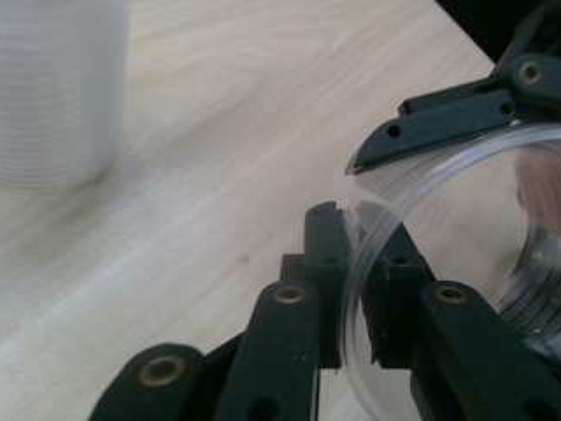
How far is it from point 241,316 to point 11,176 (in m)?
0.12

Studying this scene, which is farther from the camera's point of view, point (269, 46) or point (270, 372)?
point (269, 46)

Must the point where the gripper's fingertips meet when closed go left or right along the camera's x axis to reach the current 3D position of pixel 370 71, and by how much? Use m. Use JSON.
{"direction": "right", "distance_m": 0.057}

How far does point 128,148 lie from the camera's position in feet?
0.66

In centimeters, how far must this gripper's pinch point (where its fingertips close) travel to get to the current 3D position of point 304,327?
5.4

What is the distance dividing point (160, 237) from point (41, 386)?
0.07 metres

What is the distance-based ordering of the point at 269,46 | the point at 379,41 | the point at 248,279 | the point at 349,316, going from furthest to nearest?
the point at 379,41 > the point at 269,46 > the point at 248,279 > the point at 349,316

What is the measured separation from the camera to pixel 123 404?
0.170 ft

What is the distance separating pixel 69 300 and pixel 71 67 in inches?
3.68

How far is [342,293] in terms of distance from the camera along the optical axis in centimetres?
7.8

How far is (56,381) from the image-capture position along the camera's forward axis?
0.15 metres

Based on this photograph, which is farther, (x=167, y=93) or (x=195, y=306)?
(x=167, y=93)

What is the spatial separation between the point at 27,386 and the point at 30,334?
1.9 centimetres

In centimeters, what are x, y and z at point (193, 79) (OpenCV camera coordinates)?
(-5.2, -8.0, 23.8)

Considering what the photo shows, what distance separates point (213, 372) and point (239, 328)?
0.419ft

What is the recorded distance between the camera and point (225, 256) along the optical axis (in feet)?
0.65

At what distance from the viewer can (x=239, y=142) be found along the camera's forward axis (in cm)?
23.1

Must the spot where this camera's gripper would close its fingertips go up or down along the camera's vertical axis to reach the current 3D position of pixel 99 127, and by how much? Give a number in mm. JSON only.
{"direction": "up", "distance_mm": 42}

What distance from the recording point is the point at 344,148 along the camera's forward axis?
265 mm

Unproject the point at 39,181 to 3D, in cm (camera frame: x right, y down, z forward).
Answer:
(-10.2, -1.2, 17.0)

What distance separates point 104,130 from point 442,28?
387 millimetres

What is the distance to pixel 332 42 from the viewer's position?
0.31m

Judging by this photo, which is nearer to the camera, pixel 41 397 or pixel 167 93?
pixel 41 397

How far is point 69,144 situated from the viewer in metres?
0.16

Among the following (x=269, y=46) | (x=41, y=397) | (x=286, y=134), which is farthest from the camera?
(x=269, y=46)

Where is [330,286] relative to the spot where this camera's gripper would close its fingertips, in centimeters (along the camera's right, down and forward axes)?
(-0.9, 0.8, -3.4)

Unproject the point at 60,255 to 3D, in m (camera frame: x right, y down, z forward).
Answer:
(-0.093, 0.019, 0.170)
